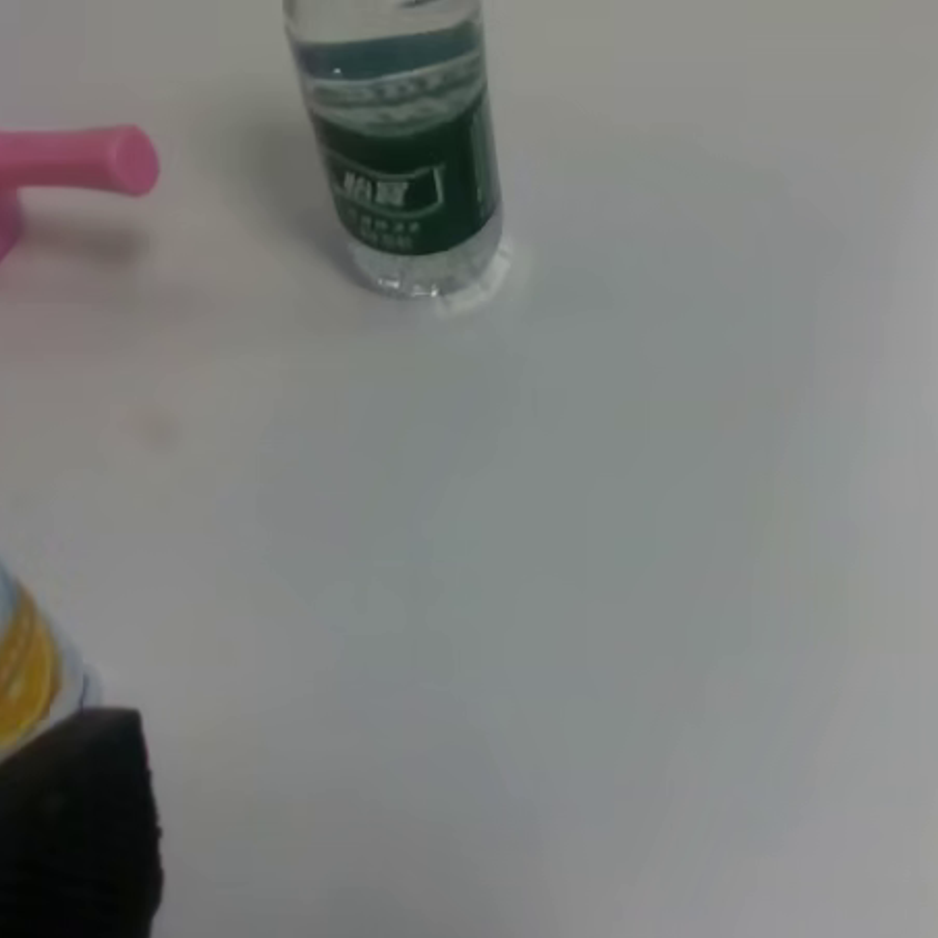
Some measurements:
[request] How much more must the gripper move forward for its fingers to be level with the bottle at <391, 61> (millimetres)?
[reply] ~313 millimetres
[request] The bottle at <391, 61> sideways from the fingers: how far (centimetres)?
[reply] left: 7.1 centimetres
